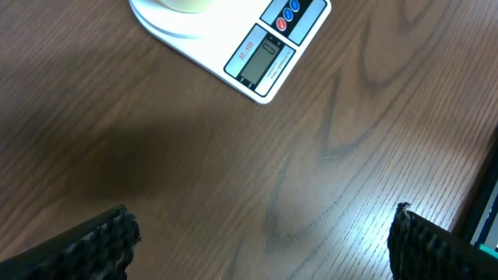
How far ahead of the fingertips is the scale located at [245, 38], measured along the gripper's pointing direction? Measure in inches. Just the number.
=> 9.6
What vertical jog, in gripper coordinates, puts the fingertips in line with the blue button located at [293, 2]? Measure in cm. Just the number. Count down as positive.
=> -6.7
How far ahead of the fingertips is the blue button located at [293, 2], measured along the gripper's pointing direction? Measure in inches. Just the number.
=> 10.8
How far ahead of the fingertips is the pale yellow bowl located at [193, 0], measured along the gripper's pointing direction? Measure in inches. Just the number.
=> 8.1
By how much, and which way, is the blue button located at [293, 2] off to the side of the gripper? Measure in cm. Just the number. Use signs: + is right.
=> 3.3
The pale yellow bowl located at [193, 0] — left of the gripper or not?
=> yes
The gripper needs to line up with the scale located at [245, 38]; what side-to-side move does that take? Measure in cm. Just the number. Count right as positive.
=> -2.2
